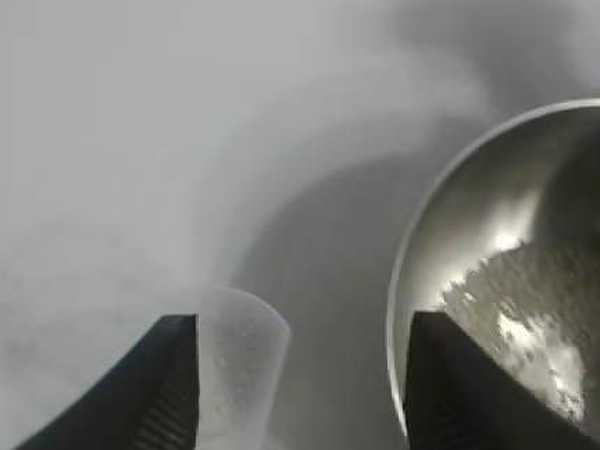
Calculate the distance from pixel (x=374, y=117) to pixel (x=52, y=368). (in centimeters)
I'd say 21.5 cm.
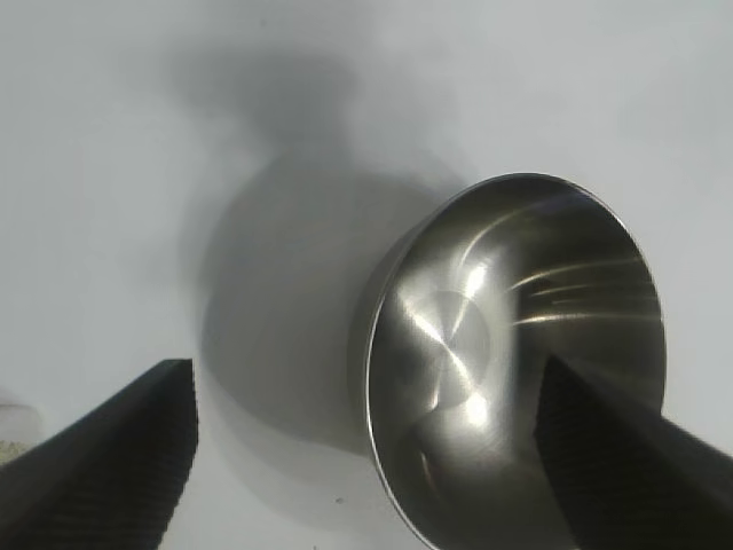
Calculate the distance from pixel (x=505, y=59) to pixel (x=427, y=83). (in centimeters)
I'd say 6.5 cm.
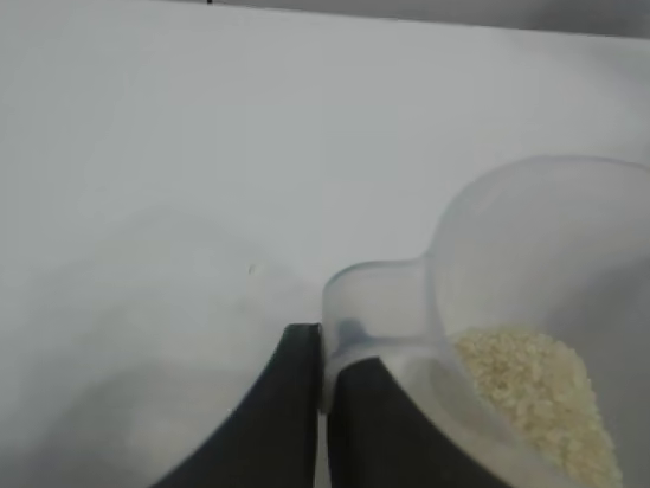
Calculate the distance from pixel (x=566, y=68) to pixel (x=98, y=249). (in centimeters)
I'd say 29.7 cm.
